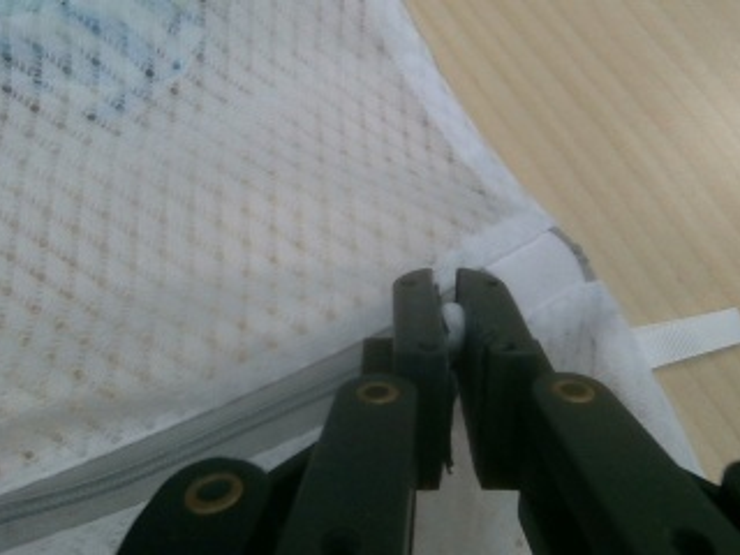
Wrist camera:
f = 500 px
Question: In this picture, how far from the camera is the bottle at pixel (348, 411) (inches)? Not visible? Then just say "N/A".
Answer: N/A

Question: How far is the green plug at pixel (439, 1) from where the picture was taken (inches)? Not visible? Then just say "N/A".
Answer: N/A

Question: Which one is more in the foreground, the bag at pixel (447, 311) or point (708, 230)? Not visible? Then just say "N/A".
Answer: bag at pixel (447, 311)

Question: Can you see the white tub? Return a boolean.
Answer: false

